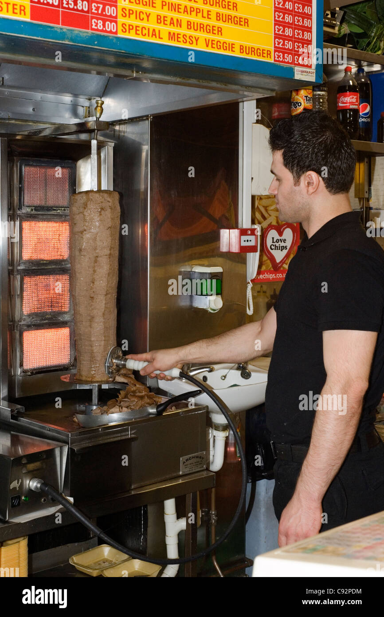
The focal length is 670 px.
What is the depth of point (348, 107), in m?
3.533
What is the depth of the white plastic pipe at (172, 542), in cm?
267.8
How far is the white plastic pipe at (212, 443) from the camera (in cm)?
305.7
